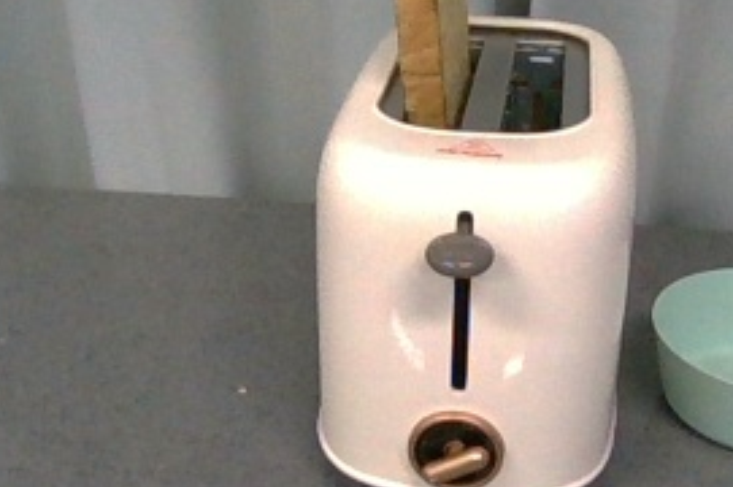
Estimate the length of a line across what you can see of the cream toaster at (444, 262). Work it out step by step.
Physical size ≈ 12.2 cm
Edges: (317, 262), (628, 262)
Size in the image = 628 - 317 = 311 px
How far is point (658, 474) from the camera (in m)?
0.51
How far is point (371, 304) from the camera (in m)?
0.42
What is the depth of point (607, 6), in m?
0.67
